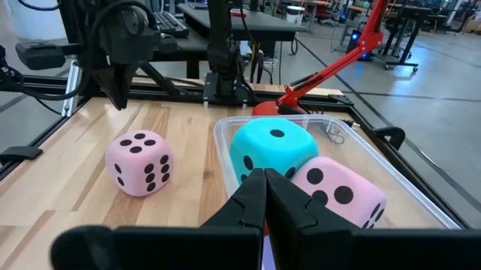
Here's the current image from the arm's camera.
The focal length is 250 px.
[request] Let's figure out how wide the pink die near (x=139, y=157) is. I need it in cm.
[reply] Approx. 9.7 centimeters.
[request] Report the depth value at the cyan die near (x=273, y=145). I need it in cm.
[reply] Approx. 26.2 centimeters.
